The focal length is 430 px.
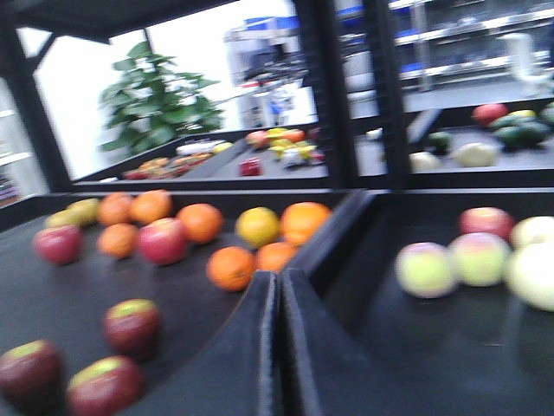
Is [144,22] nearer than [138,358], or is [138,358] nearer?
[138,358]

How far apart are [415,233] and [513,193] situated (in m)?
0.18

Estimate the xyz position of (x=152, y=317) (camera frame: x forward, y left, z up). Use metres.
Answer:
(0.584, 0.166, -0.166)

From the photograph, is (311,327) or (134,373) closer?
(311,327)

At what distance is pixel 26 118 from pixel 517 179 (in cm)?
141.2

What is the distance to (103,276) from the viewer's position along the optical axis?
0.90 metres

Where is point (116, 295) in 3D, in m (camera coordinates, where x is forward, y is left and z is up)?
(0.800, 0.294, -0.185)

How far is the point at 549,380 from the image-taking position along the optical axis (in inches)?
17.34

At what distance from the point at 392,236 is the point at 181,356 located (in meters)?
0.44

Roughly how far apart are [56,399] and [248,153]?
1.34 meters

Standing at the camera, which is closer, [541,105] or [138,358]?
[138,358]

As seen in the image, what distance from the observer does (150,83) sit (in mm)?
2956

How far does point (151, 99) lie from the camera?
292.0 cm

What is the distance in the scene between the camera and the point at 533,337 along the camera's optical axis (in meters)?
0.50

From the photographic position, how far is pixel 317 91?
87.8 centimetres

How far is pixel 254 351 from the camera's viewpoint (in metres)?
0.08

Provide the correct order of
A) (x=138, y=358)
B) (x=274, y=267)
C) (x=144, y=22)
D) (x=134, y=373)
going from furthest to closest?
1. (x=144, y=22)
2. (x=274, y=267)
3. (x=138, y=358)
4. (x=134, y=373)

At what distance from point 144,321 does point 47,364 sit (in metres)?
0.12

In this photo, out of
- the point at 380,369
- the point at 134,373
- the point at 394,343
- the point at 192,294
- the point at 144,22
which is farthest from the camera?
the point at 144,22

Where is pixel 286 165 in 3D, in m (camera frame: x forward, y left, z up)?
(1.450, -0.036, 0.102)

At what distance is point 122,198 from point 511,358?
98.8cm

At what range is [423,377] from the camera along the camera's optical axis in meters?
0.47

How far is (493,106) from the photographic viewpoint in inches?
54.73
